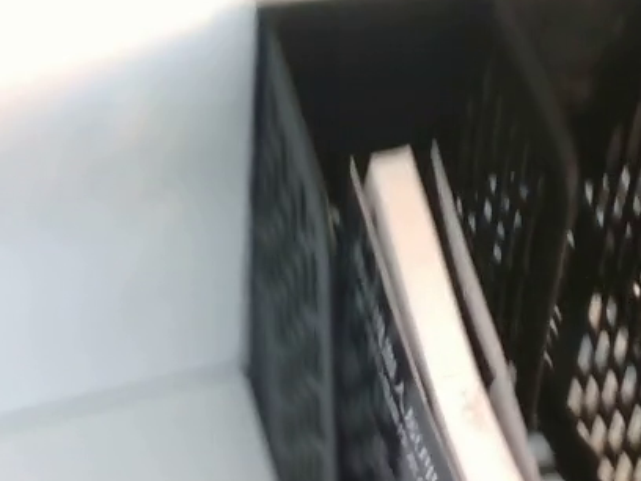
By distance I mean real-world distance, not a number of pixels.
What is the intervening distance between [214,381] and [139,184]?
0.198 m

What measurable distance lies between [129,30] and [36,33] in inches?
1.25

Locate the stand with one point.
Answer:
(616,187)

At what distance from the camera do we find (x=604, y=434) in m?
0.541

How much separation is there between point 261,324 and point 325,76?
15.4cm

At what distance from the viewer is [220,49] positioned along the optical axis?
36.5 centimetres

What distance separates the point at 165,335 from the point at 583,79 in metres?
0.262

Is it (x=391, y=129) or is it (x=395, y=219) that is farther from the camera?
(x=391, y=129)

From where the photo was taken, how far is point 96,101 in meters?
0.370

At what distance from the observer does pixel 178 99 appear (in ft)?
1.252

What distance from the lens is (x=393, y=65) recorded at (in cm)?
38.2

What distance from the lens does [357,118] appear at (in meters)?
0.403

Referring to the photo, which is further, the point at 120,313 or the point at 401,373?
the point at 120,313

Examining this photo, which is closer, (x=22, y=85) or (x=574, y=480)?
(x=22, y=85)

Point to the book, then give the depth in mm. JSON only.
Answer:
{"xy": [428, 345], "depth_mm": 301}

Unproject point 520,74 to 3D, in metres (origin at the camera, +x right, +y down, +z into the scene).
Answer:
(0.076, -0.063, 0.355)

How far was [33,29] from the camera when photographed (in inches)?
13.11

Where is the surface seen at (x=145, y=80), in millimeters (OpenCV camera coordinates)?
(-68, -62, 368)

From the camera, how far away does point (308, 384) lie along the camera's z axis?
0.387 m
